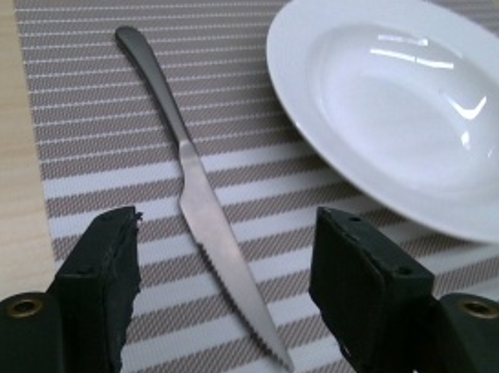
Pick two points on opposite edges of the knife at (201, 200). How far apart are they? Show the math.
Physical size ≈ 2.1 cm
Edges: (179, 210), (214, 195)
Size in the image = √((214 - 179)² + (210 - 195)²) = 38 px
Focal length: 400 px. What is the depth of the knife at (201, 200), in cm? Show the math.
Depth = focal length × physical size / size in the image = 400 × 2.1 / 38 = 22.1 cm
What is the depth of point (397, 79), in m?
0.288
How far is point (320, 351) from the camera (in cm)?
18.6
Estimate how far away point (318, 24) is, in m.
0.266
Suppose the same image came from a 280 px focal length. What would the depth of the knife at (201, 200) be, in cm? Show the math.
Depth = focal length × physical size / size in the image = 280 × 2.1 / 38 = 15.5 cm
